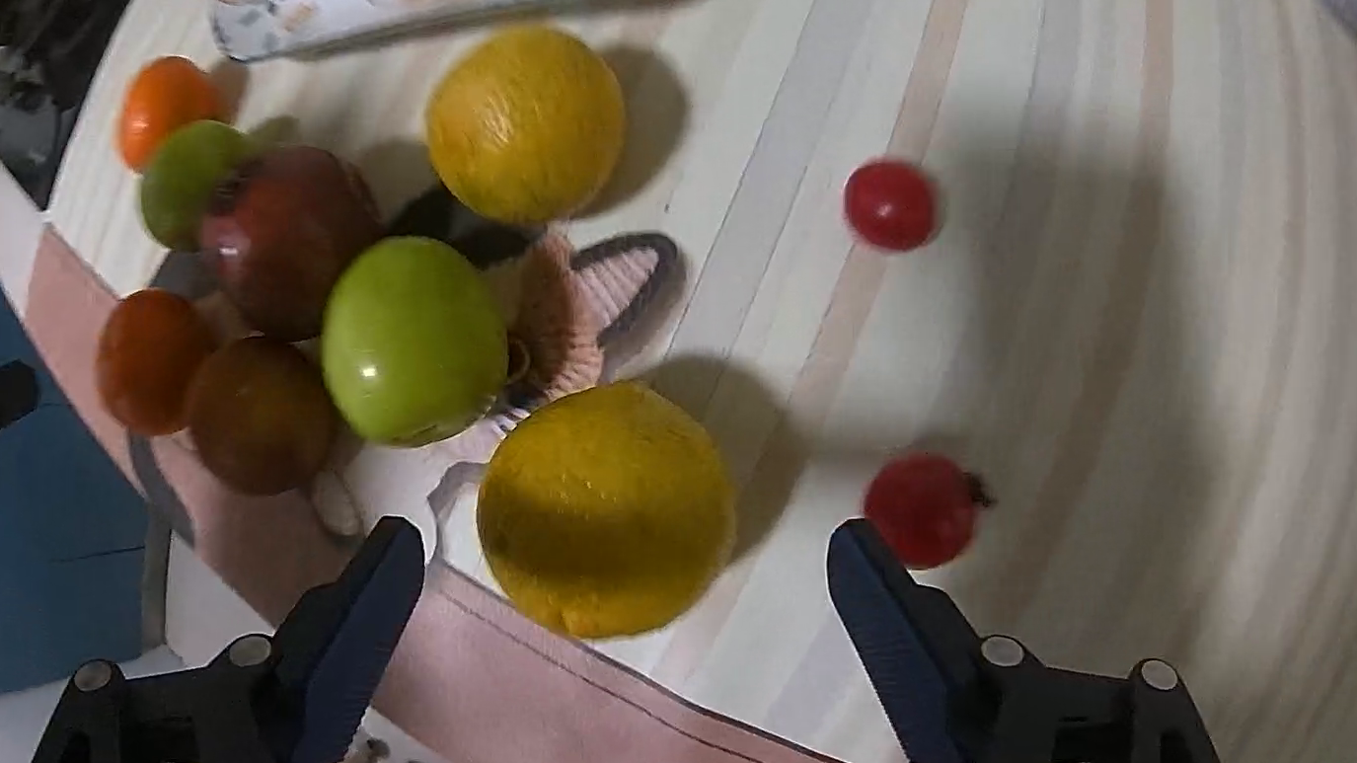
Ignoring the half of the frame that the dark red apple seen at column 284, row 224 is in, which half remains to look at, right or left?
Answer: Right.
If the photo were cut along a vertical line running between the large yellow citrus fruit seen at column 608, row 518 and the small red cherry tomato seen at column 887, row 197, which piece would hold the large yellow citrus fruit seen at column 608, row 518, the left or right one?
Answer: Left.
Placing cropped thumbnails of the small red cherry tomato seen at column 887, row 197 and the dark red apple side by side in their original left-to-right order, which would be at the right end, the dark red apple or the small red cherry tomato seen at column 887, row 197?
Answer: The small red cherry tomato.
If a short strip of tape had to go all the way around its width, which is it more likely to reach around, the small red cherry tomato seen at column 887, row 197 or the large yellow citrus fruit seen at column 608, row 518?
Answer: The small red cherry tomato.
